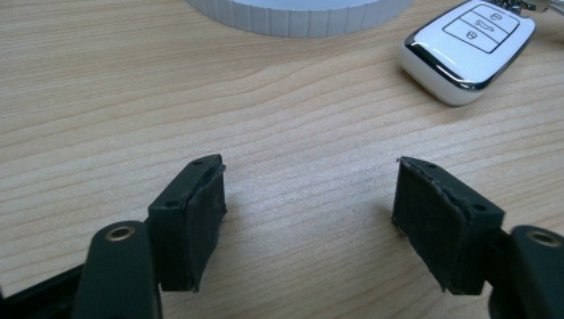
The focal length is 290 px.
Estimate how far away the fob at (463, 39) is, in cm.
13.4
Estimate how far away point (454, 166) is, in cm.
11.7
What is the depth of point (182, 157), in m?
0.119
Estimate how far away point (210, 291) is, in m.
0.094
